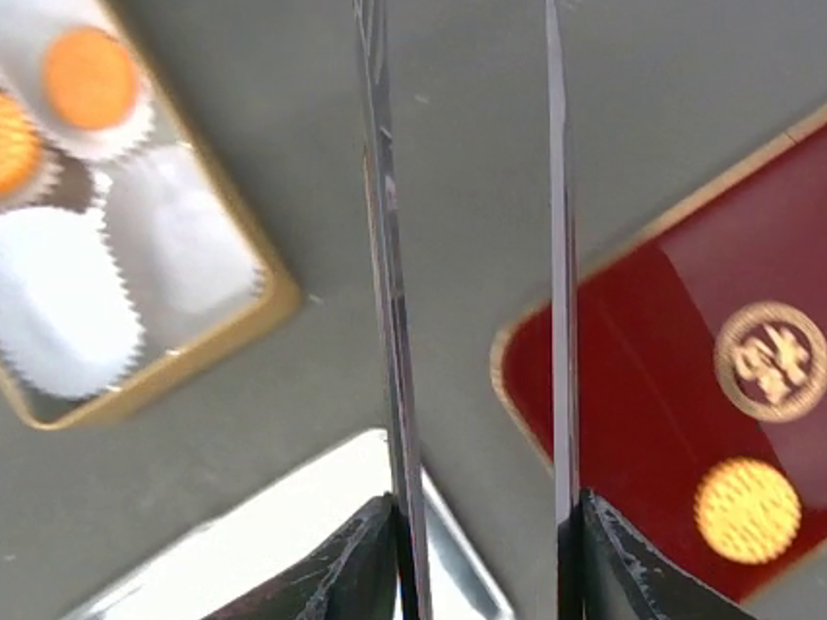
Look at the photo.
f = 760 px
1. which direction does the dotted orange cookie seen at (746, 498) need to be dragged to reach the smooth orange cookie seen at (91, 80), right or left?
left
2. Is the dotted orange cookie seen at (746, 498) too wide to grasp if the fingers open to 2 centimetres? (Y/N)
Y
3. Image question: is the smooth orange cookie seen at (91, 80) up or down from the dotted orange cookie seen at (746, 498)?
up
